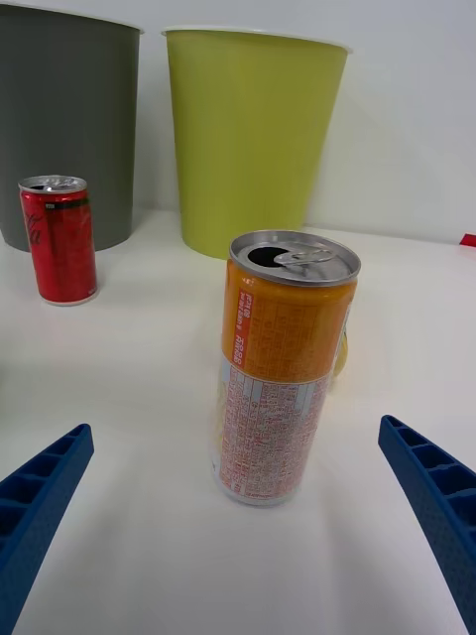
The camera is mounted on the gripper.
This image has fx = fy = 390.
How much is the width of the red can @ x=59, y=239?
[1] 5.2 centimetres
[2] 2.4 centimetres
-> 1
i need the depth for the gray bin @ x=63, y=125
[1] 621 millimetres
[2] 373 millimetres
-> 2
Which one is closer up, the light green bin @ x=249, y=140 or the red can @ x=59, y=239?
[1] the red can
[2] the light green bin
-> 1
